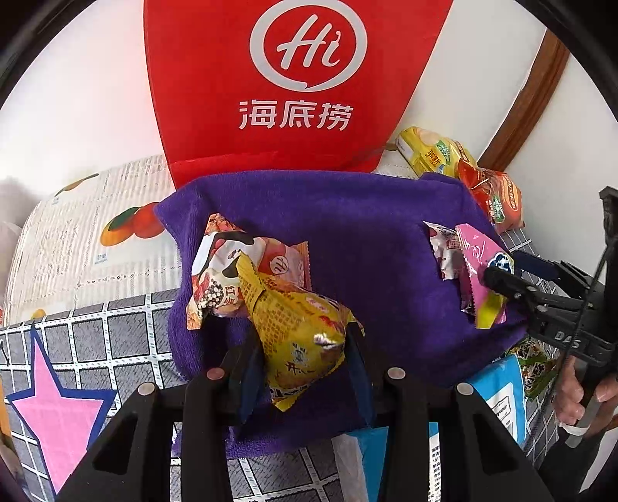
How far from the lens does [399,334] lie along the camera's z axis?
0.177 m

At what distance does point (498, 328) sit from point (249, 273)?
257mm

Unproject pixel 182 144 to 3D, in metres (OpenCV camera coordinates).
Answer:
(-0.099, -0.101, 0.156)

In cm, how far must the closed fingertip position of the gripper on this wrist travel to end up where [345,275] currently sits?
7.8

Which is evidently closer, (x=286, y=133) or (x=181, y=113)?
(x=181, y=113)

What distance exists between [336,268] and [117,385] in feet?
0.655

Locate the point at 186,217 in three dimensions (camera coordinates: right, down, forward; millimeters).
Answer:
(-90, -39, 163)

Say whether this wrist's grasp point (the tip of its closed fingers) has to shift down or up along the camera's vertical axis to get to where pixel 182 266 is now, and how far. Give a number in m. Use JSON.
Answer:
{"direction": "up", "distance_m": 0.036}

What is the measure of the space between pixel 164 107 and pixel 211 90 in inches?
1.48

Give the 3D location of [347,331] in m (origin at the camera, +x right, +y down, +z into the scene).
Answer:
(0.019, 0.029, 0.105)

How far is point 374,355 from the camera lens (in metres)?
0.087

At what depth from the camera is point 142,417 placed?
4.9 centimetres

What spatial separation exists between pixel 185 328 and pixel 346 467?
12.7 centimetres

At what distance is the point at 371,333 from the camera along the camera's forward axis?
0.174 metres

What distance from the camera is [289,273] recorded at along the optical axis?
12.8cm

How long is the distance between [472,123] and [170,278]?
0.598 m

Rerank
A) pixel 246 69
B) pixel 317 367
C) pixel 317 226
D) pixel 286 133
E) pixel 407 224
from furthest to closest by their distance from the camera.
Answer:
pixel 407 224 > pixel 317 226 > pixel 286 133 > pixel 246 69 > pixel 317 367

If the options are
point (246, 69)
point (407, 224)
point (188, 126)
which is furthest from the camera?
point (407, 224)

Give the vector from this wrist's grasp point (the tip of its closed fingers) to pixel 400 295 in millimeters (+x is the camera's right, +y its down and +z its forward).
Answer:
(84, -11, 64)

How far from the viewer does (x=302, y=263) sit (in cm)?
14.2

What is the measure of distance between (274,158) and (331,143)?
2.15 inches

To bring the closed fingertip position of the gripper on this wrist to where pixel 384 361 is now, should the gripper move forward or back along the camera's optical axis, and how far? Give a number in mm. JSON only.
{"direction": "back", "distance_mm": 48}

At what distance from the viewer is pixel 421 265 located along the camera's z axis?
0.215 meters

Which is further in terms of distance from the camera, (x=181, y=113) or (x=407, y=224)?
(x=407, y=224)

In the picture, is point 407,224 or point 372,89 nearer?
point 372,89

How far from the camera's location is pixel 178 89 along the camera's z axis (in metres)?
0.112

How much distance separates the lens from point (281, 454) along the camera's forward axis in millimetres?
122
